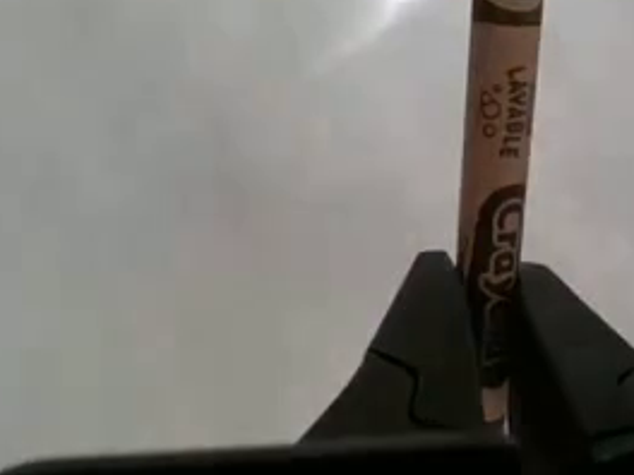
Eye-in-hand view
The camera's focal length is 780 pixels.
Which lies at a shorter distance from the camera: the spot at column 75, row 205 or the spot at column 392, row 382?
Looks like the spot at column 392, row 382.
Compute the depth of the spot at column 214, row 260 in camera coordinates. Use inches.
Maybe 7 in.
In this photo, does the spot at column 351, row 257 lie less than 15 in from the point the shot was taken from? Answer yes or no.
Yes
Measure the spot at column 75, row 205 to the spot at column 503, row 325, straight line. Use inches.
About 5 in, straight-line.
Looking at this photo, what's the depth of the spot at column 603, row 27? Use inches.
About 8 in from the camera.
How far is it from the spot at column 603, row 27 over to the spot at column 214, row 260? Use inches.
Straight line: 5 in.
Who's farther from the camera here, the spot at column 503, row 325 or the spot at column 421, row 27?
The spot at column 421, row 27, by depth.
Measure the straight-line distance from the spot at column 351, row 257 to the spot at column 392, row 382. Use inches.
About 5 in, straight-line.
